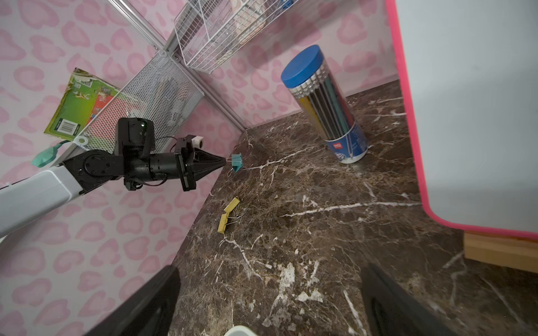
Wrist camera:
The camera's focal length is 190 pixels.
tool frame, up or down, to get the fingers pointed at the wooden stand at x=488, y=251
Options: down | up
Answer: down
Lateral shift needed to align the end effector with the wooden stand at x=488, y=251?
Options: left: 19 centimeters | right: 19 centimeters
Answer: right: 19 centimeters
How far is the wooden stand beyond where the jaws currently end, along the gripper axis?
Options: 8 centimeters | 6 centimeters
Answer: 6 centimeters
